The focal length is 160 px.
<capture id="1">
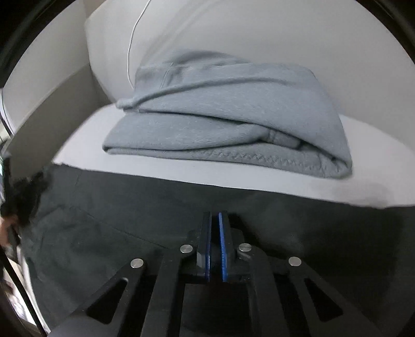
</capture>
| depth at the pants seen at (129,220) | 5.5 in. |
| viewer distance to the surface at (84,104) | 16.4 in. |
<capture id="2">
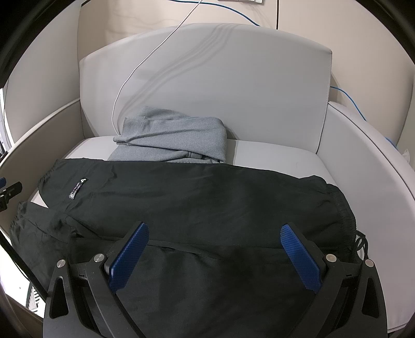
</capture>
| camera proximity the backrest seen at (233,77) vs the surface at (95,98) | The backrest seen at (233,77). |
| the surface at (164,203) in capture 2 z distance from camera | 11.3 in. |
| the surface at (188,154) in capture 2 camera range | 15.3 in. |
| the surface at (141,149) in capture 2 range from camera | 15.6 in. |
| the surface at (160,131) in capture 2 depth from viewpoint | 17.0 in. |
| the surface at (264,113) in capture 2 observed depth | 19.4 in. |
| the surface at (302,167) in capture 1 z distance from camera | 6.2 in. |
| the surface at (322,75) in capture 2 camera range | 14.3 in. |
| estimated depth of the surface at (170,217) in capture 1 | 5.4 in. |
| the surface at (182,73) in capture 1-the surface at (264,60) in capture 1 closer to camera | The surface at (182,73) in capture 1. |
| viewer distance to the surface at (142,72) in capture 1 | 8.3 in. |
